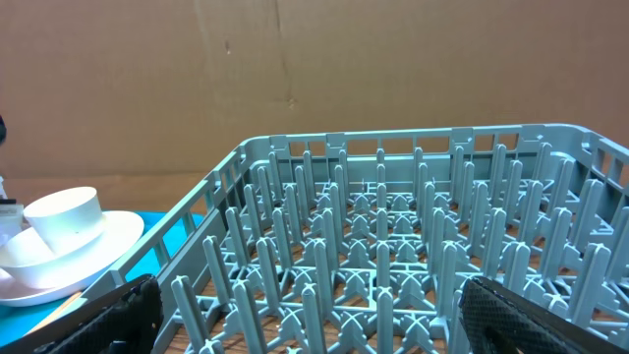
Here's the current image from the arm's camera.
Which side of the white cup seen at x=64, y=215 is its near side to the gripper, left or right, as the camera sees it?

right

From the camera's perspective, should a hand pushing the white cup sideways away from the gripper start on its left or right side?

right

